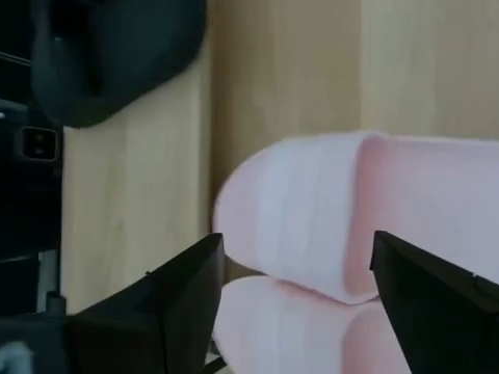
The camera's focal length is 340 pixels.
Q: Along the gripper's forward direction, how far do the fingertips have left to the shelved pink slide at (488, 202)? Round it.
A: roughly 6 centimeters
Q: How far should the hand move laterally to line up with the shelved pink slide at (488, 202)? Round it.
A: 10 centimeters right
